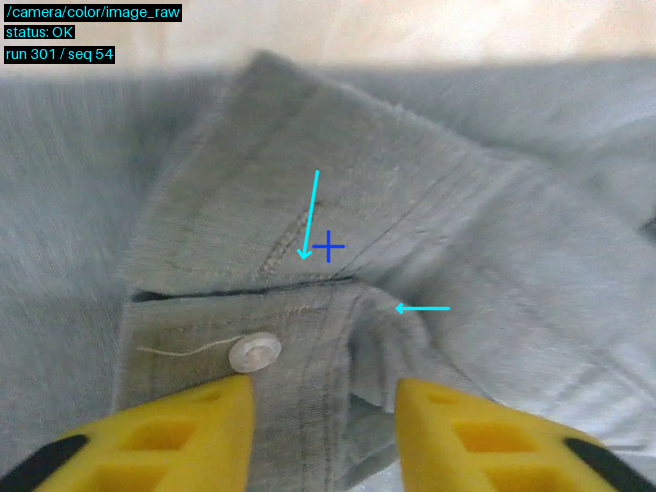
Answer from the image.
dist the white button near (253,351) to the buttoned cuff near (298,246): 2.6 cm
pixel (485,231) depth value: 11.0 cm
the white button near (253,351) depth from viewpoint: 9.1 cm
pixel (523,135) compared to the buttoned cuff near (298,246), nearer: The buttoned cuff near (298,246)
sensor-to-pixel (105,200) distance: 9.3 cm
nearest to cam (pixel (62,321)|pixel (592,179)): Pixel (62,321)
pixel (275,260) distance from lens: 8.9 cm
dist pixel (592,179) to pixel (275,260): 10.1 cm
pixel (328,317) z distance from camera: 9.9 cm
